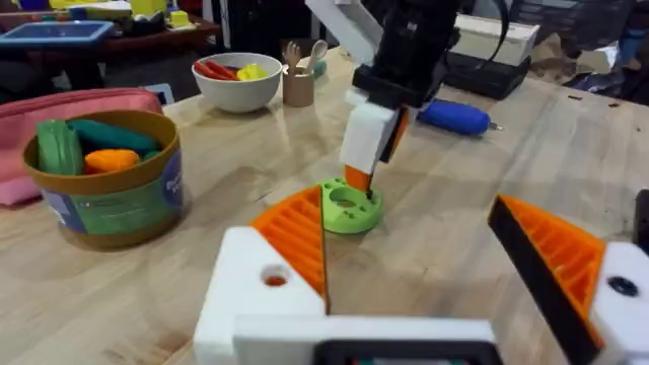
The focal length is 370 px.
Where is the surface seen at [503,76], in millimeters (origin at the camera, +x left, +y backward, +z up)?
(-357, -726, 216)

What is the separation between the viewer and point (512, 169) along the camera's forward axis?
54.2 centimetres

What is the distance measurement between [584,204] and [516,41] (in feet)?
1.270

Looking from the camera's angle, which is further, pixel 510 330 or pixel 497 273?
pixel 497 273

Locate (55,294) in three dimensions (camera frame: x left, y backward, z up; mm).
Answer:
(243, -336, -99)

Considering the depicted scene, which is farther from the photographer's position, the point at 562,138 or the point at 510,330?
the point at 562,138

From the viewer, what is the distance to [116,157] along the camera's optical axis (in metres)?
0.360

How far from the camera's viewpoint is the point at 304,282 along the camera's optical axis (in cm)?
13.2

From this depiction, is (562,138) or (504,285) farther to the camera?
(562,138)

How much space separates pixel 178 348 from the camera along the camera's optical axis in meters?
0.300

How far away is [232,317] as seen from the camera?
0.378 ft

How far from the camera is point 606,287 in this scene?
0.139 meters

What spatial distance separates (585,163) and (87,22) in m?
1.592

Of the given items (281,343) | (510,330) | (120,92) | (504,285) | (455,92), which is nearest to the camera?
(281,343)

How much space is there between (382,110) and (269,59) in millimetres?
417

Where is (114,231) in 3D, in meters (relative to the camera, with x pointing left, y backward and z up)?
(0.203, -0.361, -0.044)

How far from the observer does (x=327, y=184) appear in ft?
1.494

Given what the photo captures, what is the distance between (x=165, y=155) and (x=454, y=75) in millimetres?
636

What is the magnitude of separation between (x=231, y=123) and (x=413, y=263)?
1.274 feet

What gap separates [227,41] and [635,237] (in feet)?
8.379

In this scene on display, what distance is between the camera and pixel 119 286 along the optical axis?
1.136 ft

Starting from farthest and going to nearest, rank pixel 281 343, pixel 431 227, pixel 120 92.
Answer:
pixel 120 92 > pixel 431 227 > pixel 281 343

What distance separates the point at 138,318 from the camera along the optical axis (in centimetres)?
32.0
